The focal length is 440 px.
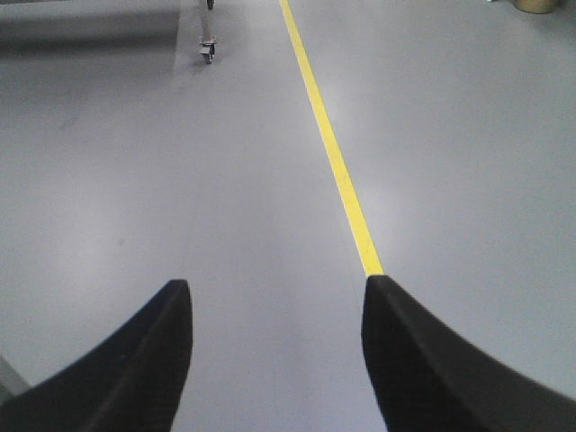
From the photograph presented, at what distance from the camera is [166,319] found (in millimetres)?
96

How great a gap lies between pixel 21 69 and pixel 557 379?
8.363ft

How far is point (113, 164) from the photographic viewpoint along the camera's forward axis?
1.70m

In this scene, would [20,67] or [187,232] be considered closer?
[187,232]

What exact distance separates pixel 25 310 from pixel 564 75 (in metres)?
2.43

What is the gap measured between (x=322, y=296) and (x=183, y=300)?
1.19 m

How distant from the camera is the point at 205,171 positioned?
1.66 metres

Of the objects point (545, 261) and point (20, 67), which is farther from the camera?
point (20, 67)

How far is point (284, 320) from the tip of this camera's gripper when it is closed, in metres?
1.13

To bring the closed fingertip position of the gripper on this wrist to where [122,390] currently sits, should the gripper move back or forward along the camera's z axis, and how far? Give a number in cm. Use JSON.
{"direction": "back", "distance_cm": 5.1}

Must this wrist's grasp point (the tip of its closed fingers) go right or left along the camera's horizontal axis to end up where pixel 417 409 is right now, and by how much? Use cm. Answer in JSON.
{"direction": "right", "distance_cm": 2.7}

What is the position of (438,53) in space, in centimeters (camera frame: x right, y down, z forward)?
(83.6, -73.1, 230.0)

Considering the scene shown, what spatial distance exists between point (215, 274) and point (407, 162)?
84.6 centimetres

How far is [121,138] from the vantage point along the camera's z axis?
1815 mm

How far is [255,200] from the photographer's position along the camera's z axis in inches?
60.60

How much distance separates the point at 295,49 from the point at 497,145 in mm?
1139

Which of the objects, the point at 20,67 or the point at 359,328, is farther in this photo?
the point at 20,67

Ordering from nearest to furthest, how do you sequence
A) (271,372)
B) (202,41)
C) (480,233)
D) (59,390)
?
(59,390) < (271,372) < (480,233) < (202,41)

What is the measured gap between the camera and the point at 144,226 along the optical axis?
4.795ft

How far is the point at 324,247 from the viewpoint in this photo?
4.543ft

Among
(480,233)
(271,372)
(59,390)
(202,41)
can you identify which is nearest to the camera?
(59,390)

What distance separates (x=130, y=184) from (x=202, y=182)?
26.1 cm

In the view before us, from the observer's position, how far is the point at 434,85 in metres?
2.08

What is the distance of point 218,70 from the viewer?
2216 millimetres

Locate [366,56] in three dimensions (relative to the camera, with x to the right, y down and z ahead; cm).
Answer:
(46.4, -71.8, 229.6)

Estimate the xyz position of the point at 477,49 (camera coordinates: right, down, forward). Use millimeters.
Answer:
(1047, -763, 2328)

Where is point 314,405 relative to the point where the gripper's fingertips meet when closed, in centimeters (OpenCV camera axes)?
(8.8, 46.7, 92.6)
